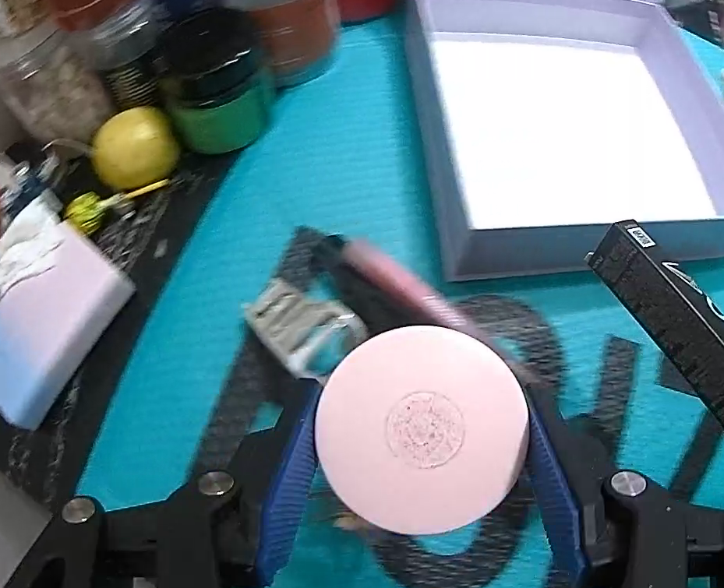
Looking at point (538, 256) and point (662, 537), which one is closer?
point (662, 537)

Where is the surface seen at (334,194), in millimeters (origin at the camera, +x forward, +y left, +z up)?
(297, 18, 62)

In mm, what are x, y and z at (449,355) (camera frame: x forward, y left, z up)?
(107, -20, -14)

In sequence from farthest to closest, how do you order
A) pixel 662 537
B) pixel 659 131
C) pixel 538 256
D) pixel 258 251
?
pixel 659 131 > pixel 258 251 > pixel 538 256 > pixel 662 537

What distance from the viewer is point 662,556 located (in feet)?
0.178

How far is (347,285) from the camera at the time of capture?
26.7 cm

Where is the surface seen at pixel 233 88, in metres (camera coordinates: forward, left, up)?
(0.266, 0.081, 0.123)

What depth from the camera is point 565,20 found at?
0.330 meters

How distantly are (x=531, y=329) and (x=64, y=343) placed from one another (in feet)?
0.890

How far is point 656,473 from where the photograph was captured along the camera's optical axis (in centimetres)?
22.8

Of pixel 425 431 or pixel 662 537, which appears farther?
pixel 425 431

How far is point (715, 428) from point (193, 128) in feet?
1.271

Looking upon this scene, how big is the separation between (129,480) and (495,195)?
281mm

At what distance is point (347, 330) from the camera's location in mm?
207

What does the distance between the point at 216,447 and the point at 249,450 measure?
166mm

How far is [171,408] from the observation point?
25.0cm

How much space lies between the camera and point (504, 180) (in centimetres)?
29.5

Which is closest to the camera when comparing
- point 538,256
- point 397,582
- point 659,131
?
point 397,582

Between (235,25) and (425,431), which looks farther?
(235,25)

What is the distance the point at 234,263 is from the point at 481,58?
9.57 inches

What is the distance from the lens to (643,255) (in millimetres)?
164

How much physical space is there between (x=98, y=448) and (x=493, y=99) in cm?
35.3

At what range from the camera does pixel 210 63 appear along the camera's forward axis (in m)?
0.250
